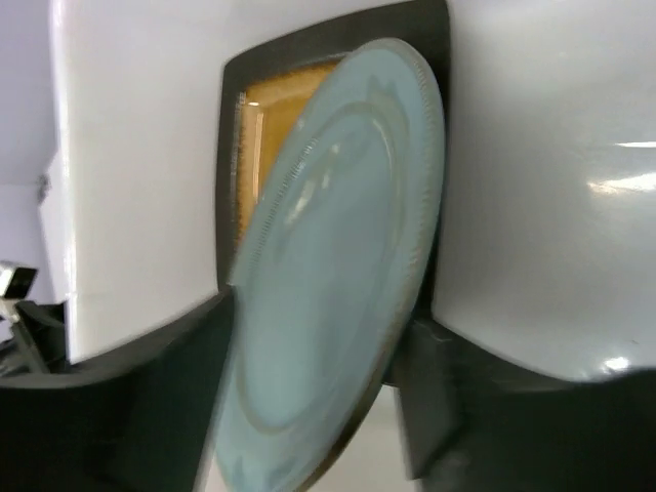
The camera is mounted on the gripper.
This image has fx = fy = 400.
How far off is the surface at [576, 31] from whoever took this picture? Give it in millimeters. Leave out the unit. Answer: 165
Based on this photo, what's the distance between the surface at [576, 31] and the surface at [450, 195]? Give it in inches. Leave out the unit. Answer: 3.4
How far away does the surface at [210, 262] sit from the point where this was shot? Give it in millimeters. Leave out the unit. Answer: 335
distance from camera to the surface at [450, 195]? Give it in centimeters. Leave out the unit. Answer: 21.1
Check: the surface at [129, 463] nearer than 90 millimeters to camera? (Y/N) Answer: Y
